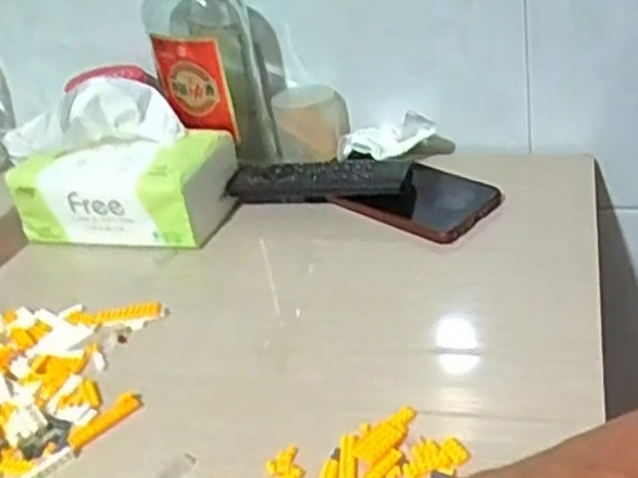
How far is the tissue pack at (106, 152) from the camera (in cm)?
62.7
